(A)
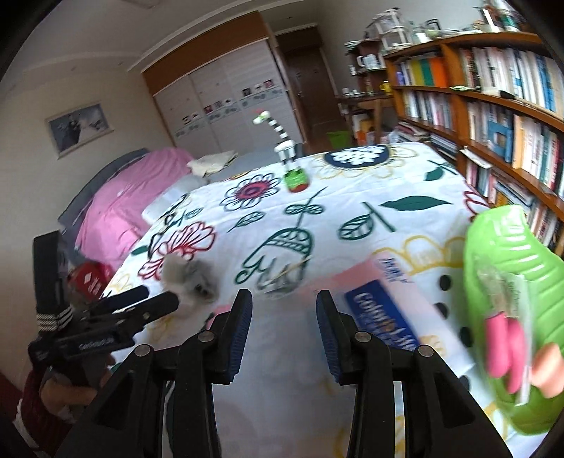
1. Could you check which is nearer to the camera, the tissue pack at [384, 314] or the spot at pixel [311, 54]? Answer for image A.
The tissue pack at [384, 314].
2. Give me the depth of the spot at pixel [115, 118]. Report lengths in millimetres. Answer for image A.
Around 2063 mm.
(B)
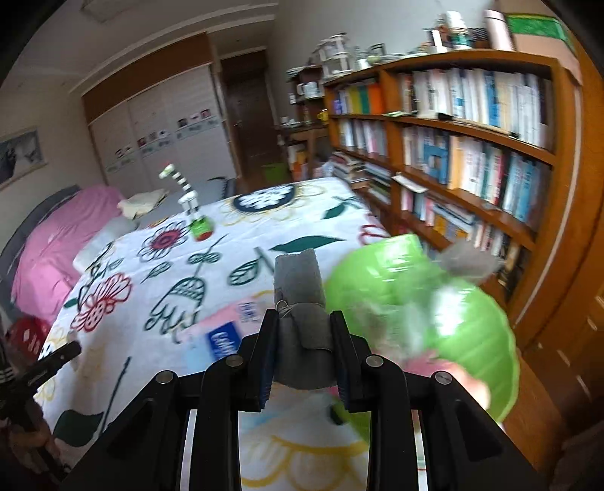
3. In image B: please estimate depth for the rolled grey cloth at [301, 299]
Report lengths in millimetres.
Around 116 mm.
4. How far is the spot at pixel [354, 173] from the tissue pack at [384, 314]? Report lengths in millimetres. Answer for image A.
Around 326 mm.
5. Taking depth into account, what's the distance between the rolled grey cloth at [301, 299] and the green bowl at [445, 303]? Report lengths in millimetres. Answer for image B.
Around 140 mm.
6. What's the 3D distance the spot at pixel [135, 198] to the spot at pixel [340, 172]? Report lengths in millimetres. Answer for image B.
Around 2135 mm.
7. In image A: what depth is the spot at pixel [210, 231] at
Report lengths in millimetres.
Around 398 mm.
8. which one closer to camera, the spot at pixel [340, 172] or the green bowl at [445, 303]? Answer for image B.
The green bowl at [445, 303].
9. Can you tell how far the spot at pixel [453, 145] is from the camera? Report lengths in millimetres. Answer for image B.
Around 612 mm.
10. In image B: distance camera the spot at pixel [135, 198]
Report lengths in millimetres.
Around 2006 mm.
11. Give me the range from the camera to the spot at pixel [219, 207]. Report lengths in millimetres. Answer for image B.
Around 527 mm.
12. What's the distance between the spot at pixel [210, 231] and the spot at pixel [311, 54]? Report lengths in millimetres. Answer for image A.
Around 5425 mm.
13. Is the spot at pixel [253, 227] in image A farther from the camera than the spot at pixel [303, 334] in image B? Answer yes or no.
Yes.
